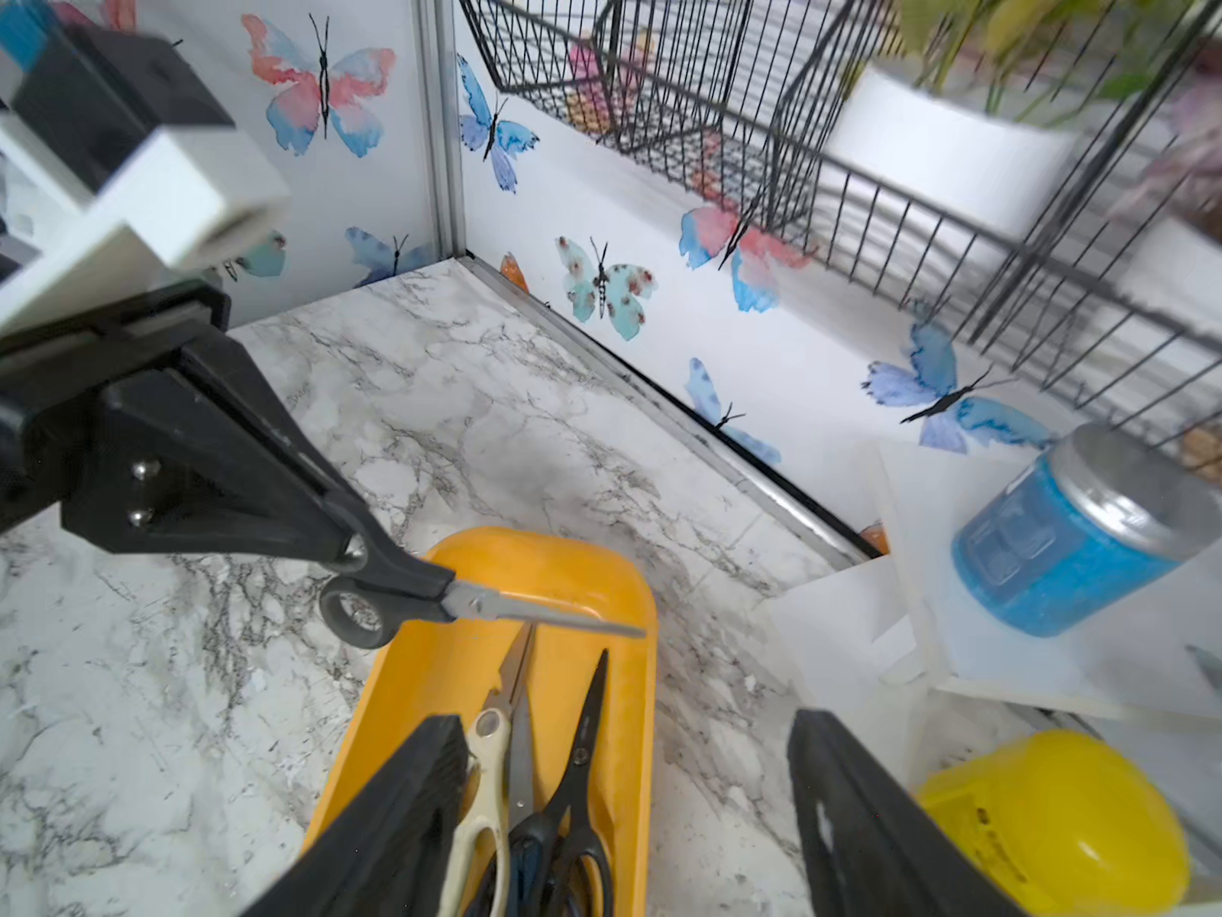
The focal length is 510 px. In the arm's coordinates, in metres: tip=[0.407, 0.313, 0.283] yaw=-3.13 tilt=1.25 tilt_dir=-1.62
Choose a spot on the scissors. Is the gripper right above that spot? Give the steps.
Scissors: pixel (545, 861)
Going straight down, the gripper lands at: (533, 914)
Gap right in the image ≈ 0.002 m
Gap up in the image ≈ 0.019 m
Image right, in the arm's axes = (cos(yaw), sin(yaw)) = (cos(-3.13), sin(-3.13)) = (-1.000, -0.012)
Image up, in the arm's axes = (-sin(yaw), cos(yaw)) = (0.012, -1.000)
Move = gap right × image right + gap up × image up = 0.002 × (-1.000, -0.012) + 0.019 × (0.012, -1.000) = (-0.002, -0.019) m
New position = tip + move = (0.407, 0.313) + (-0.002, -0.019) = (0.405, 0.294) m
Length of the move = √((-0.002)² + (-0.019)²) = 0.019 m
Lined up (within 0.02 m)? 0.019 < 0.02, so yes
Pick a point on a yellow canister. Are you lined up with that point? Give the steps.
Yellow canister: pixel (1049, 810)
Going straight down, the gripper lands at: (533, 914)
Gap right in the image ≈ 0.229 m
Gap up in the image ≈ 0.028 m
Image right, in the arm's axes = (cos(yaw), sin(yaw)) = (cos(-3.13), sin(-3.13)) = (-1.000, -0.012)
Image up, in the arm's axes = (-sin(yaw), cos(yaw)) = (0.012, -1.000)
Move = gap right × image right + gap up × image up = 0.229 × (-1.000, -0.012) + 0.028 × (0.012, -1.000) = (-0.229, -0.031) m
New position = tip + move = (0.407, 0.313) + (-0.229, -0.031) = (0.178, 0.282) m
Length of the move = √((-0.229)² + (-0.031)²) = 0.231 m
Lined up (within 0.02 m)? 0.231 ≥ 0.02, so no
